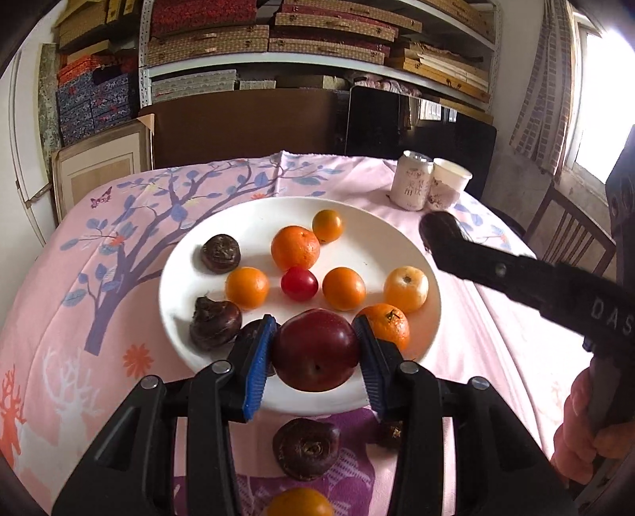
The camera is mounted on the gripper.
Which one is farther, camera-wise: the point at (489, 214) or the point at (296, 202)? Answer in a sentence.
Answer:
Ranking the point at (489, 214) and the point at (296, 202) by depth, the farther comes out as the point at (489, 214).
In this picture, how far from the camera is the point at (199, 440)? Answer in a sentence.
Answer:
The depth of the point at (199, 440) is 4.4 cm.
Looking at this photo, what's the depth of the point at (245, 225)? Answer in a sentence.
Answer:
From the lens, the point at (245, 225) is about 27.6 cm away.
What's the camera's distance to the point at (489, 101)? Answer in a sentence.
Answer:
The point at (489, 101) has a depth from the camera of 98.8 cm.
Check whether the distance from the camera to the point at (114, 246) exceeds 10 cm.
Answer:
yes
how far away is the point at (251, 232) from the camera in this shot
Answer in a sentence.
Answer:
The distance between the lens and the point at (251, 232) is 27.6 cm.
How far would I have to move to get from the point at (489, 214) to the point at (199, 440) in a straight line? Answer in a sentence.
Answer:
The distance from the point at (489, 214) to the point at (199, 440) is 53.7 cm.
